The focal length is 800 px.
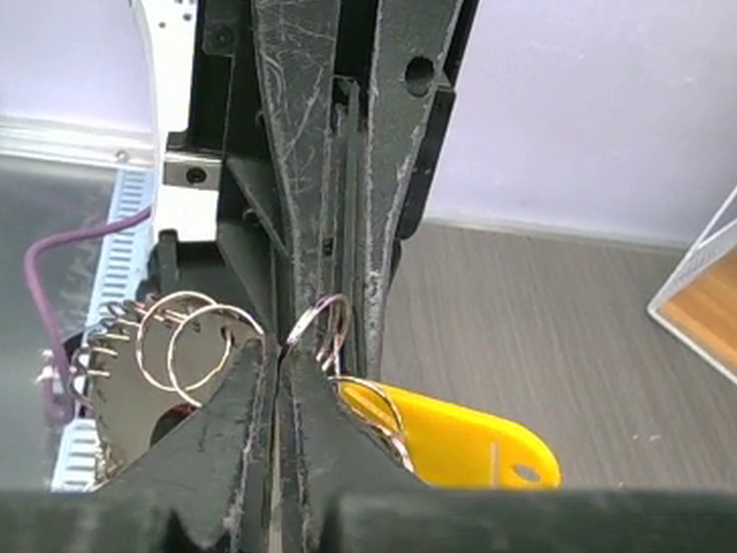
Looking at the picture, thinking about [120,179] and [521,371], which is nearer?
[521,371]

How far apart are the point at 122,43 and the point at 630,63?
0.487m

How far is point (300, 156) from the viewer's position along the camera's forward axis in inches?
6.84

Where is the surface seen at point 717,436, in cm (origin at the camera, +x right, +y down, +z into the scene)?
(29.4, 13.6, 70.1)

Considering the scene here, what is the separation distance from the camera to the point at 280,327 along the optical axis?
0.188m

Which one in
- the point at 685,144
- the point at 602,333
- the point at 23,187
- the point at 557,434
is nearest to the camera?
the point at 557,434

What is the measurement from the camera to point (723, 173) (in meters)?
0.903

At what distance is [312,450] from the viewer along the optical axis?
0.094 meters

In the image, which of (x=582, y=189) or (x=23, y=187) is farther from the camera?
(x=582, y=189)

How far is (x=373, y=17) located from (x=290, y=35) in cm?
2.1

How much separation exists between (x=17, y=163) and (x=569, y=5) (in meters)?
0.538

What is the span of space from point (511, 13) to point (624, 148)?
22.0 centimetres

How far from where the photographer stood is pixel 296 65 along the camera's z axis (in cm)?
17.5

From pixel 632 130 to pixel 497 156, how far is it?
0.140 metres

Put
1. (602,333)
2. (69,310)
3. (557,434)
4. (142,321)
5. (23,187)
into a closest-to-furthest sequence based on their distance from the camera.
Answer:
(142,321) → (69,310) → (557,434) → (23,187) → (602,333)

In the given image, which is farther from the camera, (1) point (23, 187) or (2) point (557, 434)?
(1) point (23, 187)

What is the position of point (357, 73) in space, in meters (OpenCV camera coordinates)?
(-0.003, -0.047, 0.185)

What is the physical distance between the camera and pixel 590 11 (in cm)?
74.9

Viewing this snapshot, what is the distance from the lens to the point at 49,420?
535 millimetres

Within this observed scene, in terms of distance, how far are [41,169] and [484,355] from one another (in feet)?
1.472

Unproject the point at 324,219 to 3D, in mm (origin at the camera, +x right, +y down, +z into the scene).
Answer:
(-10, -12, 173)

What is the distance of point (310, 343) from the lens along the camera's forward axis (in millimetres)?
165

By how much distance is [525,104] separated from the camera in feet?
2.677
